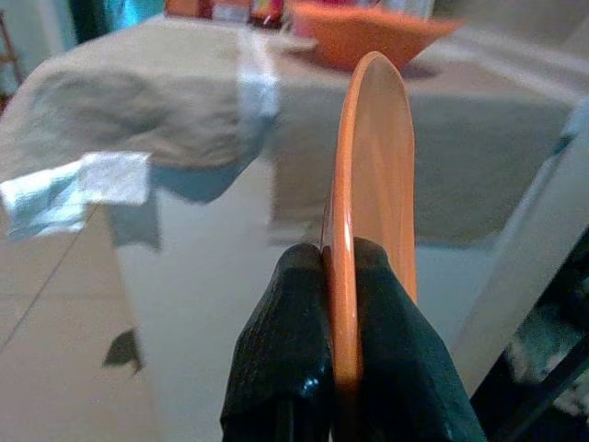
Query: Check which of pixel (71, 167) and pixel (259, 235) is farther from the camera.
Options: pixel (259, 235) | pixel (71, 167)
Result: pixel (259, 235)
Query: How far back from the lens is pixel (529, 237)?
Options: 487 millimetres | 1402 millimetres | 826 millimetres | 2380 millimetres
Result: 487 millimetres
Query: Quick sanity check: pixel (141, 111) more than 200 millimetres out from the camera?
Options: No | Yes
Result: Yes
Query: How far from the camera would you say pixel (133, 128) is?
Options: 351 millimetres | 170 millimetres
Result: 351 millimetres
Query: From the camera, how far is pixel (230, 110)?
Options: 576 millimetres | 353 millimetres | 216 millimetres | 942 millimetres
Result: 353 millimetres
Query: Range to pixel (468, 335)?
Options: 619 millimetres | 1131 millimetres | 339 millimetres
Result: 619 millimetres
